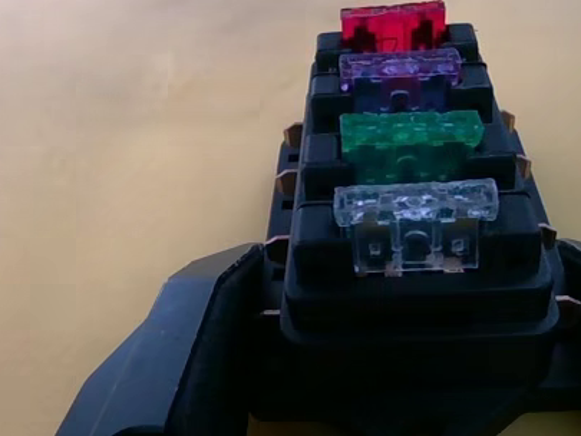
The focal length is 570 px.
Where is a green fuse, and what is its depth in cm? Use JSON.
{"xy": [409, 145], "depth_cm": 9.3}
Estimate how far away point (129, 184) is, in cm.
14.1
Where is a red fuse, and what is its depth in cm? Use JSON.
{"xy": [393, 22], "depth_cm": 12.4}
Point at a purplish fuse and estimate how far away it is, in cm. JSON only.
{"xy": [402, 66], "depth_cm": 11.1}
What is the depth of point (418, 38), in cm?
12.5
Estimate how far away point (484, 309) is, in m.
0.08
